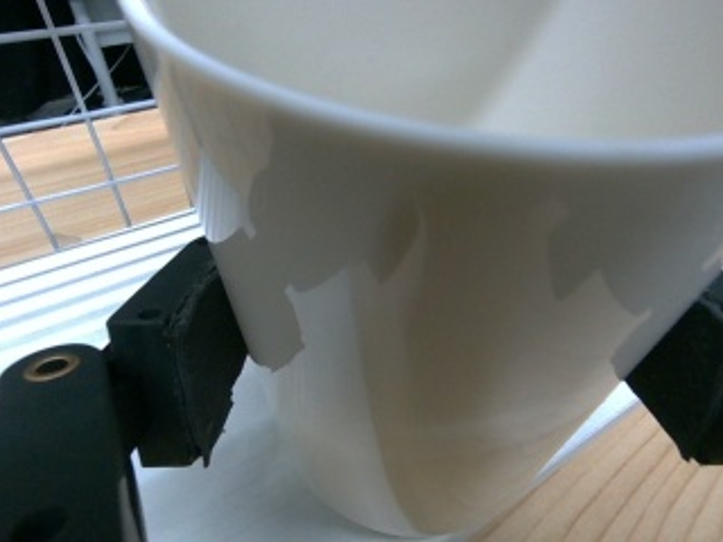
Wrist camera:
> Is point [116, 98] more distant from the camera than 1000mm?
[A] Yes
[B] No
A
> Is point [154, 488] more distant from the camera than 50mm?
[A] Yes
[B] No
A
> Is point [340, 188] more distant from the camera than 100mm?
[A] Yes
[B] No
B
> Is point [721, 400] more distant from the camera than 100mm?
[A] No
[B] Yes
A
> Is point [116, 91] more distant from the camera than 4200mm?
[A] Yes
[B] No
B
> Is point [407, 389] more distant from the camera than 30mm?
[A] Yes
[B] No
A
